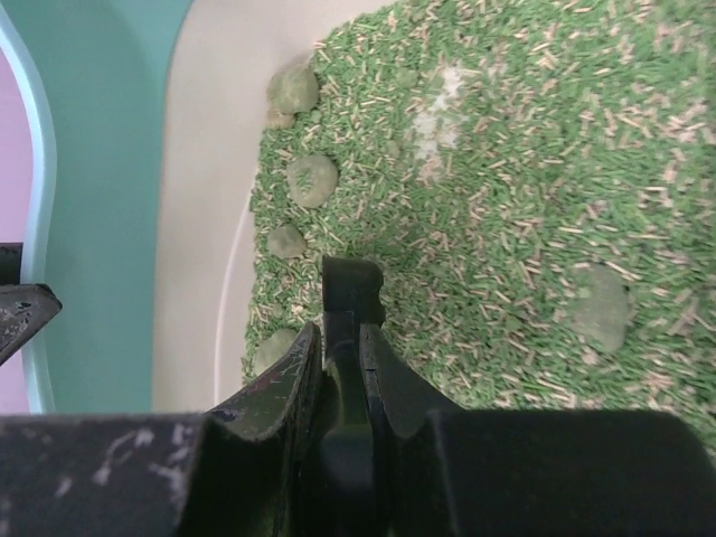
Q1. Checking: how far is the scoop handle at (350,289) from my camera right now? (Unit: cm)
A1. approx. 18.3 cm

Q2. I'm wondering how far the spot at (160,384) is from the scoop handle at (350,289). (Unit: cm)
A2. approx. 13.6 cm

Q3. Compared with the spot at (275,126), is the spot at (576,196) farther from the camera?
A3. no

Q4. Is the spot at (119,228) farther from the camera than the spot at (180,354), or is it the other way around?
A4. the spot at (180,354)

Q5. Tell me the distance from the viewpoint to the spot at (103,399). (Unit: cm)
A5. approx. 20.8 cm

